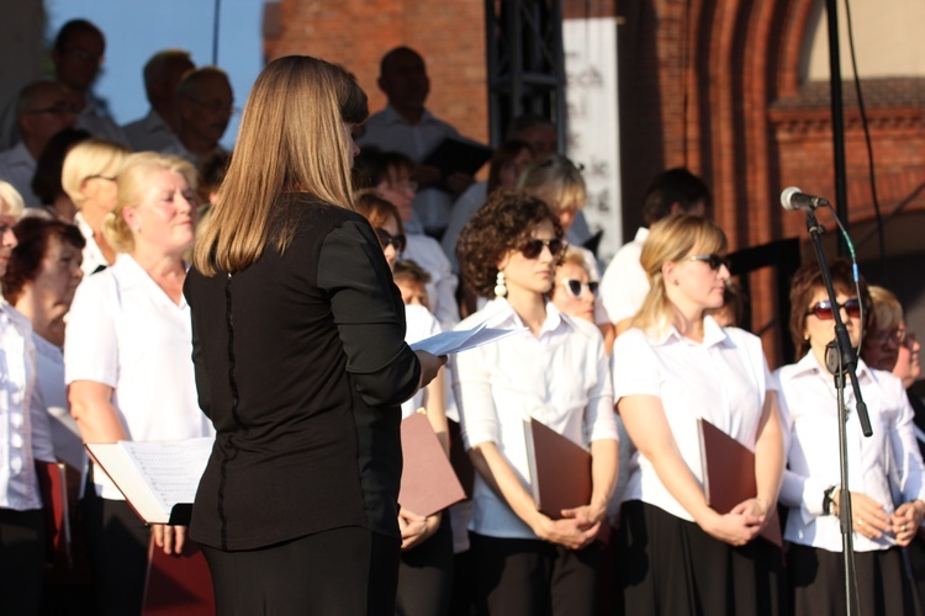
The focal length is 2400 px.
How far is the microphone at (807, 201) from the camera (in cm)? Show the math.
Opposite edges: (780, 201), (829, 203)
Real size across the view ≈ 15.7 cm
Apparent size = √((829 - 780)² + (203 - 201)²) = 49 px
Distance = focal length · real size / apparent size = 2400 · 15.7 / 49 = 769.0 cm
